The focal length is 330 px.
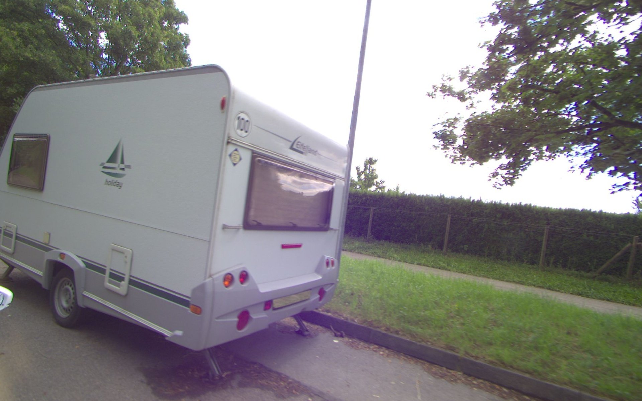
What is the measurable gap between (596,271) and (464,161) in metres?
8.03

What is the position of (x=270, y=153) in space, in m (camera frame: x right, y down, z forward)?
(-0.43, -0.45, 2.75)

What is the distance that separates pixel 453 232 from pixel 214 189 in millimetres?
12549

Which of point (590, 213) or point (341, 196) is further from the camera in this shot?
point (590, 213)

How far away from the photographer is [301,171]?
3.35m

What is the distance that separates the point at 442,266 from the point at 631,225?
19.9 feet

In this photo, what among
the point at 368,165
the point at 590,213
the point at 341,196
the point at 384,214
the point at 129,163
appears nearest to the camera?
the point at 129,163

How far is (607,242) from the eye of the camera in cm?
1103

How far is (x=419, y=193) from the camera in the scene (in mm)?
13976

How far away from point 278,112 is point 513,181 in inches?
254

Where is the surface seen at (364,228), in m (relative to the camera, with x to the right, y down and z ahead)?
(1.92, 0.82, 15.13)

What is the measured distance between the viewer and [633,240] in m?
10.7

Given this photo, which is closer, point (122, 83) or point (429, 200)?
point (122, 83)

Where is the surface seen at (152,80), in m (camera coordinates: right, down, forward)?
(-1.45, -1.06, 2.82)

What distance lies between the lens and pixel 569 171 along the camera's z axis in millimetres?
4179

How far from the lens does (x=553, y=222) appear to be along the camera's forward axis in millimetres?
11693

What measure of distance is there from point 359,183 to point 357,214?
3884mm

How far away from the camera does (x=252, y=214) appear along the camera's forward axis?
8.91ft

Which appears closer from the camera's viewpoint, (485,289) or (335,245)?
(335,245)

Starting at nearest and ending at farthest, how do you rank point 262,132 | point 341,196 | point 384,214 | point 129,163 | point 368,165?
point 262,132 → point 129,163 → point 341,196 → point 384,214 → point 368,165

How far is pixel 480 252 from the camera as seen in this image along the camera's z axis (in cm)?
1280

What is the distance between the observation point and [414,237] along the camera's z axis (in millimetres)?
13988

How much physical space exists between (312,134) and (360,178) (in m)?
17.2
